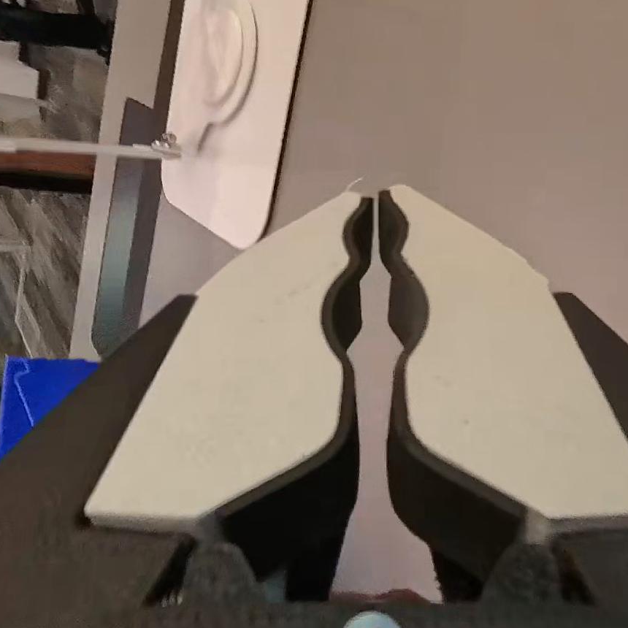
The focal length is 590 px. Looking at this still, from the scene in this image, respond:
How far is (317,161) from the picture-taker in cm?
31.2

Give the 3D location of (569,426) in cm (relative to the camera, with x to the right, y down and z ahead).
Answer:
(3.2, 1.3, 7.2)

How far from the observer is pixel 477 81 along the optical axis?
0.721ft

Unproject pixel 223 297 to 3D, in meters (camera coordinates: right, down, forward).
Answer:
(-0.014, -0.003, 0.096)

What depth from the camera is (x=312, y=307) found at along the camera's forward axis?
93 millimetres

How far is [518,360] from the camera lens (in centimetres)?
8.1

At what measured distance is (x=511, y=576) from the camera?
59 millimetres

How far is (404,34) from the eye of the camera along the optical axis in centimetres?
25.2

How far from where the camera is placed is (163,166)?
0.473 m

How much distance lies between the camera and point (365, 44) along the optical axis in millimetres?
274

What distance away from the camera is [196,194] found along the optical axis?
425 mm

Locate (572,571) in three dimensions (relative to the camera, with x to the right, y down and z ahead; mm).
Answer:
(26, 25, 60)
